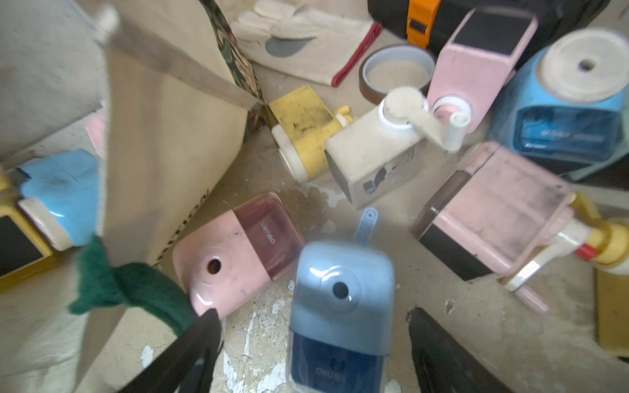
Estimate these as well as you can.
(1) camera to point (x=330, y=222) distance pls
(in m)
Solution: About 0.214m from the camera.
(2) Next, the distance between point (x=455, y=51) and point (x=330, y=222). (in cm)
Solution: 16.9cm or so.
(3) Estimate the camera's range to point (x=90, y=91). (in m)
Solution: I'd estimate 0.253m.
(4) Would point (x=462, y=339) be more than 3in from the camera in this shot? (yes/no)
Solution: Yes
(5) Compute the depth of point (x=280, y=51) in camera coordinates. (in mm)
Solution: It's roughly 338mm from the lens.
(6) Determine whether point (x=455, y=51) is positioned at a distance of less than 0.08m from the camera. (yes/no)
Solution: No
